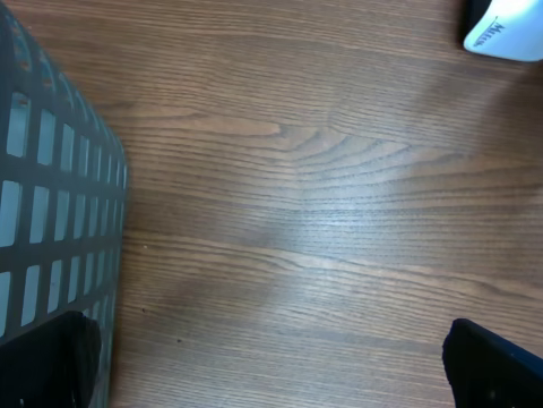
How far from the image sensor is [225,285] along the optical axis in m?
0.351

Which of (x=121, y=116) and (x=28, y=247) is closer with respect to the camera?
(x=28, y=247)

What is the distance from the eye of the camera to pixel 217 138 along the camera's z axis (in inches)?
14.14

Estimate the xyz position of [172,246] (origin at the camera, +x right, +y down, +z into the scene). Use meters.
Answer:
(-0.095, 0.041, 0.351)

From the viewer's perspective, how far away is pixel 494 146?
37.2cm

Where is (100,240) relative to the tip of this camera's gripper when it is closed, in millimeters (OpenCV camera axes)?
(-123, -7, 170)

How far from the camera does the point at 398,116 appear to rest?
369mm

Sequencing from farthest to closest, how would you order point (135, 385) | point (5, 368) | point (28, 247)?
point (135, 385)
point (28, 247)
point (5, 368)

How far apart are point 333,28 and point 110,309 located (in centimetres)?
34.0

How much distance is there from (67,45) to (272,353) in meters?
0.359

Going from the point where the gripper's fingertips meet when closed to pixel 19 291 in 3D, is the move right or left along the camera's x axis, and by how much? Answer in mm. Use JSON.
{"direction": "left", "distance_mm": 106}

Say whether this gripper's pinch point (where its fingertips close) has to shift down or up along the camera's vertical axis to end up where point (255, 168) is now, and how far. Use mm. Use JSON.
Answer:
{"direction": "up", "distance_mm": 69}

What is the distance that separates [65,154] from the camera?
19.6 centimetres

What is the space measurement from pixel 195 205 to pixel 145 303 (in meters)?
0.103

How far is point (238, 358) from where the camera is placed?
347mm

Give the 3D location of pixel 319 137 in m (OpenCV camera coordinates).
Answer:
(0.047, -0.065, 0.364)

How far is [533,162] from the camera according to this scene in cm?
37.2

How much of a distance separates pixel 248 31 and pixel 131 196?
0.657 ft

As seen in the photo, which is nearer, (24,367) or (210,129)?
(24,367)

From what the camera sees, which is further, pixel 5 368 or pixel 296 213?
pixel 296 213

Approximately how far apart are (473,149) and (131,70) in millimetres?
350

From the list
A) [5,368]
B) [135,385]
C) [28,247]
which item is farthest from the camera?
[135,385]

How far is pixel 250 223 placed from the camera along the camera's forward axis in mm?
356

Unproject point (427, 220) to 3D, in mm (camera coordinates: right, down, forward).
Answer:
(154, 16, 364)

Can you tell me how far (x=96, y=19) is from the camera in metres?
0.361

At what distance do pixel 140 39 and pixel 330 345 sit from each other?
13.86 inches

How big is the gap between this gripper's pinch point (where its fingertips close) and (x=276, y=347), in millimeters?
274
